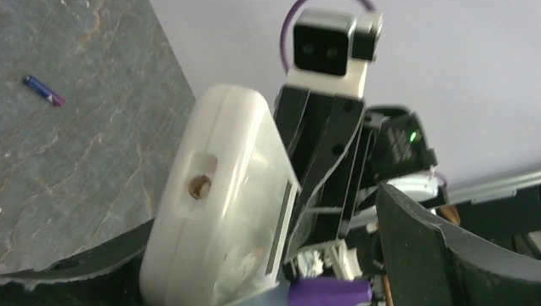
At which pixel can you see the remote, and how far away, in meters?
[217, 203], 0.080 meters

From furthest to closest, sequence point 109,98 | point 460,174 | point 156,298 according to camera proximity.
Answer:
point 460,174 → point 109,98 → point 156,298

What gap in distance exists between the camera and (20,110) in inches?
15.60

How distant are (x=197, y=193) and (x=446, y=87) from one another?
77.7 centimetres

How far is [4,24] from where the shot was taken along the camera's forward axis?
405mm

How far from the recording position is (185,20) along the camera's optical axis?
2.523 feet

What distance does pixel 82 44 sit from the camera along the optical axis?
0.51 m

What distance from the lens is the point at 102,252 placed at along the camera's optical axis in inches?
3.38

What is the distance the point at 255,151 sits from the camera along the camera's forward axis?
0.290 feet

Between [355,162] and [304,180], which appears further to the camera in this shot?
[355,162]

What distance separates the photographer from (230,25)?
0.76m

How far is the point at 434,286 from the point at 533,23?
2.617 ft

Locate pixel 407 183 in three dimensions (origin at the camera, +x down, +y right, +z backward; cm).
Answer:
(4.1, 18.3, -47.9)

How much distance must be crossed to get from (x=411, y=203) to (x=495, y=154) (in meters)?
0.82

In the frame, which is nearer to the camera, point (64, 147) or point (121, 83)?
point (64, 147)

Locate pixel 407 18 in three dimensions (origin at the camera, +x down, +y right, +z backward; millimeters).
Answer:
(-267, 270, -696)

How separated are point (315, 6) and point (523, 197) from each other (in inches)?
29.09

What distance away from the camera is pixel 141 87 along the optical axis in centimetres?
60.5
